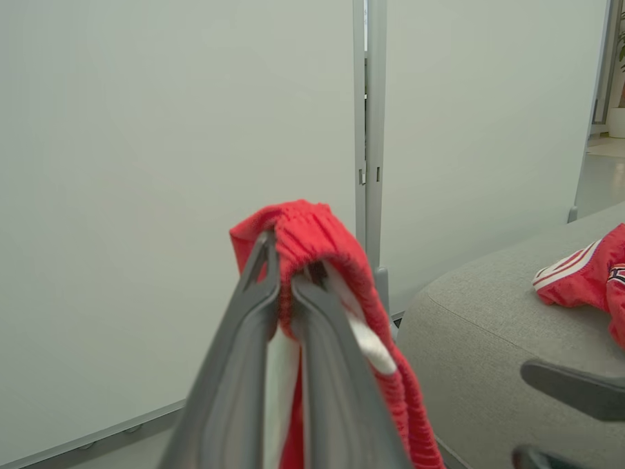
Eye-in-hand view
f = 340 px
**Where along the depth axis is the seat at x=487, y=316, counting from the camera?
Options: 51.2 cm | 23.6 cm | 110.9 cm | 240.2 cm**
51.2 cm

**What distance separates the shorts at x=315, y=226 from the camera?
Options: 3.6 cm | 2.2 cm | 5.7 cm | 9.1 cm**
9.1 cm

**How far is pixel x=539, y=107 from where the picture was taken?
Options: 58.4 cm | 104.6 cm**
104.6 cm

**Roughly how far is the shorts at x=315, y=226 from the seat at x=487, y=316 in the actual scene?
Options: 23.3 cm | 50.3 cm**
50.3 cm

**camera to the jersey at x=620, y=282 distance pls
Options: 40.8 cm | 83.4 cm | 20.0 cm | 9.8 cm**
40.8 cm

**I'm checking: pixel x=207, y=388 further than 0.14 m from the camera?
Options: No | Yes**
No

